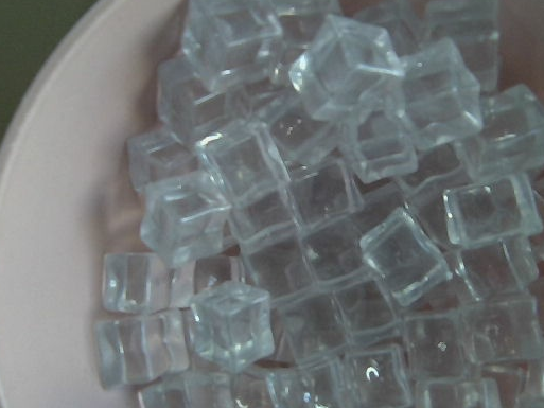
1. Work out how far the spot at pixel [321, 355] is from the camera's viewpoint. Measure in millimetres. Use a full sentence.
From where the picture was taken, the spot at pixel [321, 355] is about 174mm away.
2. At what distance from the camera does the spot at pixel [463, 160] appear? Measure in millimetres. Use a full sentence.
The camera is separated from the spot at pixel [463, 160] by 161mm.
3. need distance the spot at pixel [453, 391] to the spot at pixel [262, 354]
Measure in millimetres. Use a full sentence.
The spot at pixel [262, 354] lies at a distance from the spot at pixel [453, 391] of about 68mm.
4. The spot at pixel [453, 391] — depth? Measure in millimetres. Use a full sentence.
The z-distance from the camera to the spot at pixel [453, 391] is 165mm.
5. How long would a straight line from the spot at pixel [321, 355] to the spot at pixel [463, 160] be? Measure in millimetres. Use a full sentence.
From the spot at pixel [321, 355] to the spot at pixel [463, 160] it is 84mm.
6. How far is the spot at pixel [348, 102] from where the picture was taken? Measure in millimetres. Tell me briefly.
The depth of the spot at pixel [348, 102] is 154mm.
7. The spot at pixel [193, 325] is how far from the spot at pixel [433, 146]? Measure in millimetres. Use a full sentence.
The actual distance between the spot at pixel [433, 146] and the spot at pixel [193, 325] is close to 105mm.
